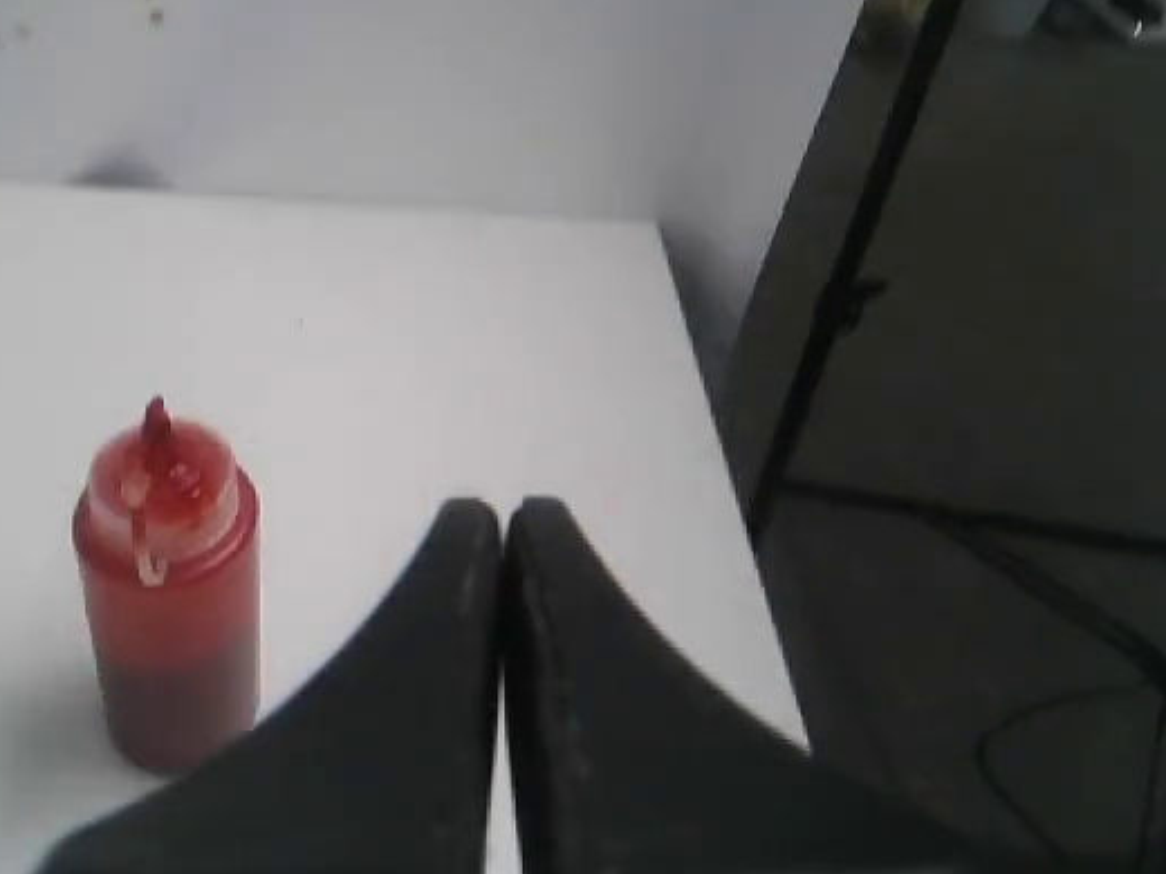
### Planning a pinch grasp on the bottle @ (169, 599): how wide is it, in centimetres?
That'd be about 6.8cm.

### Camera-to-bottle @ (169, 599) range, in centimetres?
The depth is 42.3cm.

